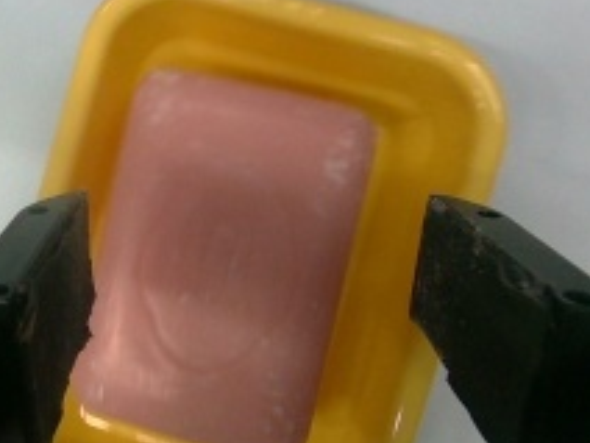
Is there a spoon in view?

No, there's no spoon.

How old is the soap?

The photo can't show how old the soap is.

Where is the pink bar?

The pink bar is in the yellow dish.

Guess how far the yellow soap dish near x=455, y=87 is from the lens. I need it in millimeters. Return JSON.

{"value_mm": 134}

How far off is the pink soap bar near x=232, y=260 from whoever took this picture in millimeters? Return JSON.

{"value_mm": 123}

how far point x=449, y=394 from the pink soap bar near x=232, y=260
I need it in millimeters. Return JSON.

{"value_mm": 80}

